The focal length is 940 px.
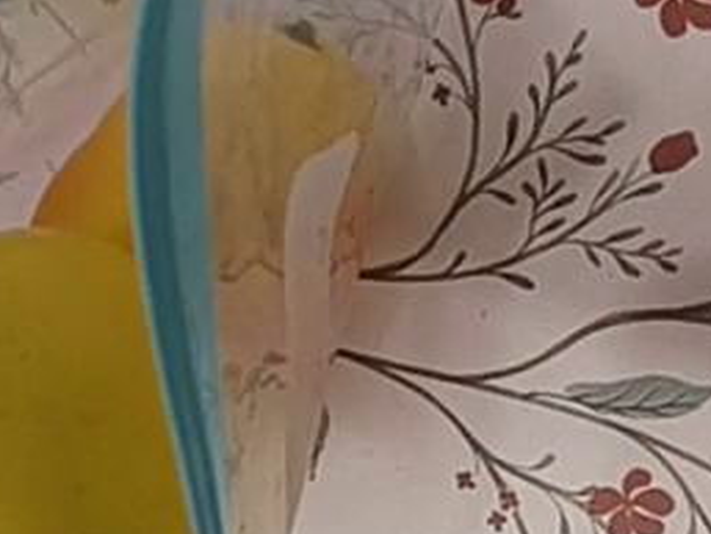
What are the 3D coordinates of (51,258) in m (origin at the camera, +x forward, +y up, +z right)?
(0.105, 0.001, -0.035)

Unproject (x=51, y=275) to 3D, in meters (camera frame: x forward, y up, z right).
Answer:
(0.102, -0.001, -0.034)

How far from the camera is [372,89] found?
0.186 metres

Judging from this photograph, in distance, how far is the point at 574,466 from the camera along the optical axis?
0.584 feet

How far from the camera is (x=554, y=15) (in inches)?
6.83

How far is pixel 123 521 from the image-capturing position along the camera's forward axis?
0.092 m

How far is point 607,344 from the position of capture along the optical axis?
0.174m

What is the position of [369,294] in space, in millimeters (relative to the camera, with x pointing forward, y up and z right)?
(192, -6, 3)

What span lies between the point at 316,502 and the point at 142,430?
0.108 m

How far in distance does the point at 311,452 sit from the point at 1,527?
0.374ft

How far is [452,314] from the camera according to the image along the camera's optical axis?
18.5cm

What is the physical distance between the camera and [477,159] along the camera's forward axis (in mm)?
182

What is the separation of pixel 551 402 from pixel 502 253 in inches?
1.19

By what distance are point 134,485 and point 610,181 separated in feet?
0.367

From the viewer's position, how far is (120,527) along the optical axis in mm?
91

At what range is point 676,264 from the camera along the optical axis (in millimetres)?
169
